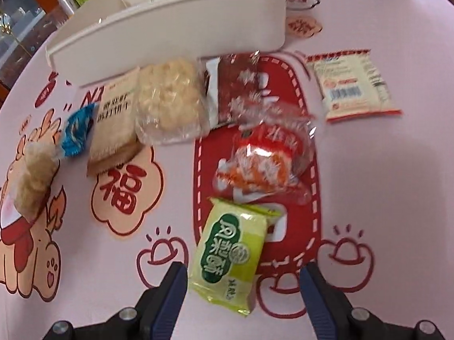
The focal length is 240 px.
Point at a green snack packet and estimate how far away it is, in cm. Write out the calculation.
Pixel: (228, 252)
Opposite edges: (216, 304), (244, 205)
Size in pixels = √((244 - 216)² + (304 - 205)²) = 103 px
True size ≈ 6.7 cm
Depth = focal length × true size / size in pixels = 240 × 6.7 / 103 = 15.6 cm
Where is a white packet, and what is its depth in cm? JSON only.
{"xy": [353, 85], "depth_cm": 17.5}
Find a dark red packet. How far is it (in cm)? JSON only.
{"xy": [238, 88], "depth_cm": 19.5}
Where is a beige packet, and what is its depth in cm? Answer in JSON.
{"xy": [113, 121], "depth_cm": 21.0}
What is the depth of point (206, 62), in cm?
21.3
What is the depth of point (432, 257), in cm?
13.9
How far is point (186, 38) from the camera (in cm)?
20.0
